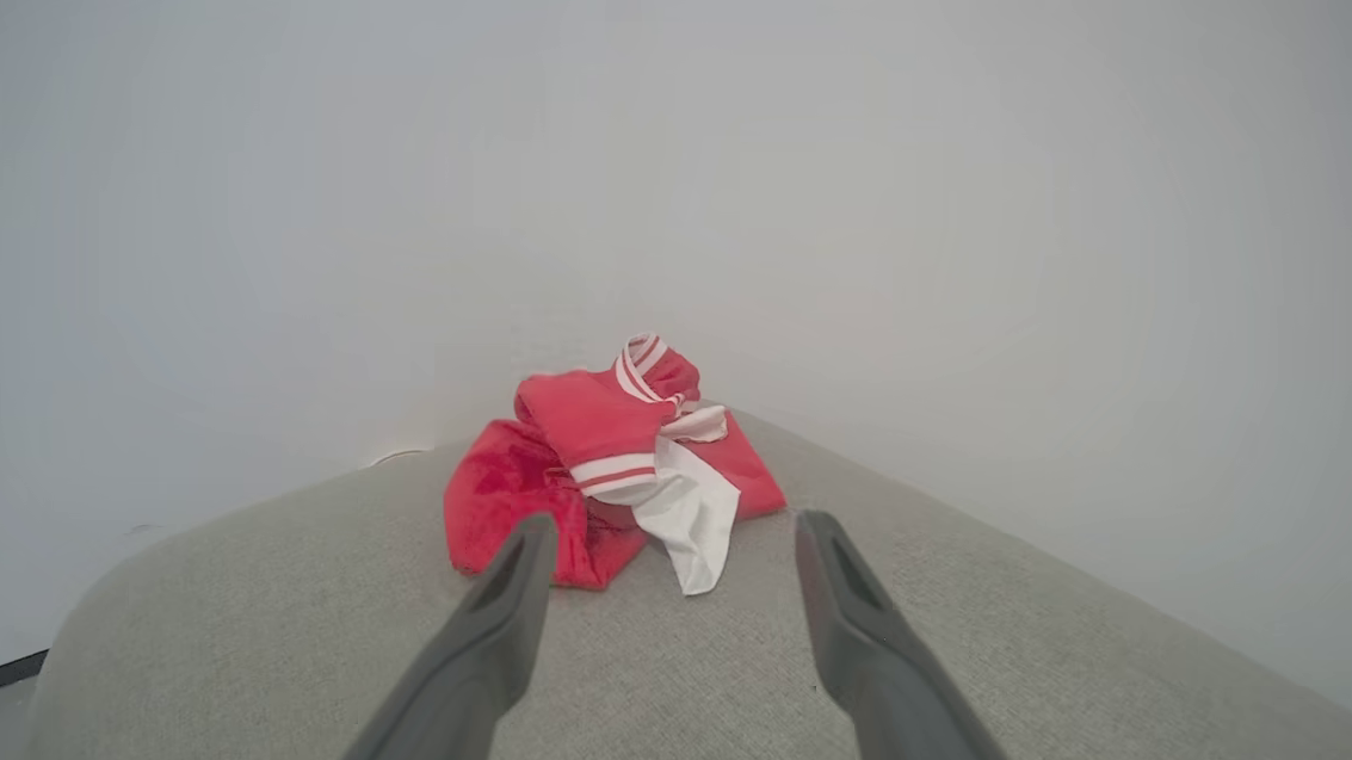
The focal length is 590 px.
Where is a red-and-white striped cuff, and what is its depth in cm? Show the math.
Pixel: (618, 471)
Edge pixels: (576, 481), (654, 464)
Size in the image = sqrt((654 - 576)**2 + (481 - 464)**2) = 80 px
Physical size ~ 4.4 cm
Depth = focal length * physical size / size in the image = 590 * 4.4 / 80 = 32.5 cm
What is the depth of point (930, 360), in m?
0.52
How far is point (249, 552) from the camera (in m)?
0.38
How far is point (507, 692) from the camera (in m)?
0.08
